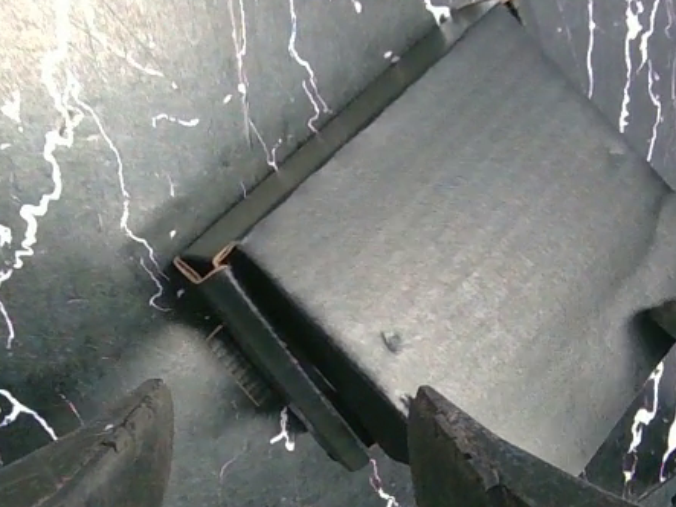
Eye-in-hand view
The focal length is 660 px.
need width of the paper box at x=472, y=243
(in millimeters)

133

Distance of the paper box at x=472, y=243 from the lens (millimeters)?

185

